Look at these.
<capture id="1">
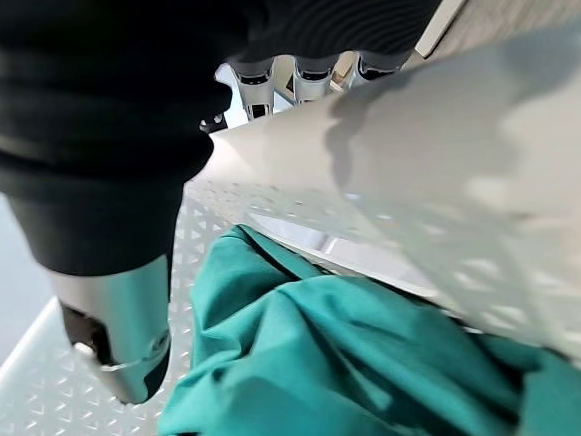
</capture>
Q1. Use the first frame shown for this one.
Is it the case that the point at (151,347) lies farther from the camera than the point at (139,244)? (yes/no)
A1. yes

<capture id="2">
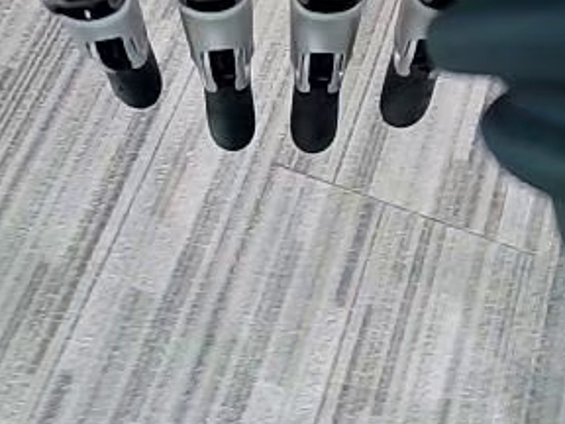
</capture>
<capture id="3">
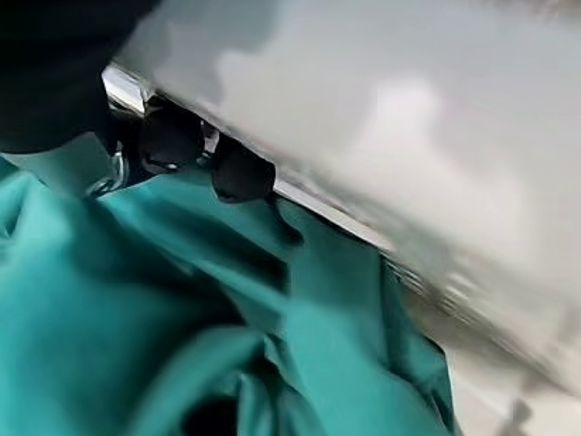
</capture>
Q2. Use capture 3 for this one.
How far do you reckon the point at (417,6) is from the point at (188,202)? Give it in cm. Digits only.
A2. 7.8

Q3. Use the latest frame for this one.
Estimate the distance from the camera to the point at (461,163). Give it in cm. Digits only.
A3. 5.6

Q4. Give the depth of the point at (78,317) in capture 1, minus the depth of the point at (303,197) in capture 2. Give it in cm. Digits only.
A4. -54.8

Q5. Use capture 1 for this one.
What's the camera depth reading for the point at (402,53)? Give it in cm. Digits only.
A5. 9.5

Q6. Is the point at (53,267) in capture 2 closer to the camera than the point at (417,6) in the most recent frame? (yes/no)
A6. no

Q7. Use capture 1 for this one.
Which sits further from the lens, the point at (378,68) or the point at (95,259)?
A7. point at (378,68)

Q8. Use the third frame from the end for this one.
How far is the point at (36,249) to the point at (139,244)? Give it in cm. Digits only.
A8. 2.4

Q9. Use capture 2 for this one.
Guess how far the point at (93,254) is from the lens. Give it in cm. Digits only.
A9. 58.9

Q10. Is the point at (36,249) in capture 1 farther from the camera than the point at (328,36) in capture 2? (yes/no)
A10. no

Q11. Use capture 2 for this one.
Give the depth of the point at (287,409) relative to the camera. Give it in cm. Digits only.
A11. 55.9

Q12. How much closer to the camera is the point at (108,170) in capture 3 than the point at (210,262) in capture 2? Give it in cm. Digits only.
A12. 50.6

